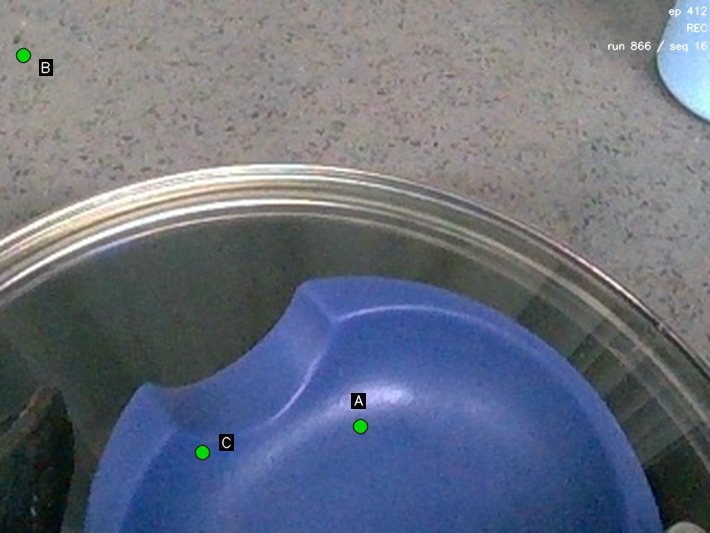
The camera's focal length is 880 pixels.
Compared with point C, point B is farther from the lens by eight inches.
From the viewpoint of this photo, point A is four inches away.
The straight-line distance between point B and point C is ten inches.
